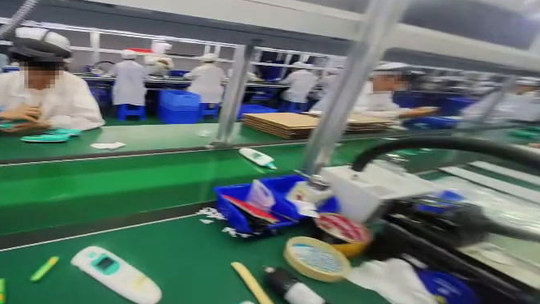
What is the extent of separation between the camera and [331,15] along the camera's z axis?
0.479 meters

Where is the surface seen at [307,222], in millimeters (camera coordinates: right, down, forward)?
(61, 179, 567)

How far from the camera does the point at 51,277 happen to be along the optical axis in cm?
25.4

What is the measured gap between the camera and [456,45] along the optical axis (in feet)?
2.293

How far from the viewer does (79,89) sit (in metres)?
0.786

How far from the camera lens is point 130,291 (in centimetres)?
28.4

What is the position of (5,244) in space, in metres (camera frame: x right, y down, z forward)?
(-0.379, 0.192, 0.270)

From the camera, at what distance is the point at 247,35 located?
668mm

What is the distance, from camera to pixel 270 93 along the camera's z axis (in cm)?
532.1

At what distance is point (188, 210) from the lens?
0.489 metres

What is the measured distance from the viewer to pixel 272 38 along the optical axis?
2.367 ft
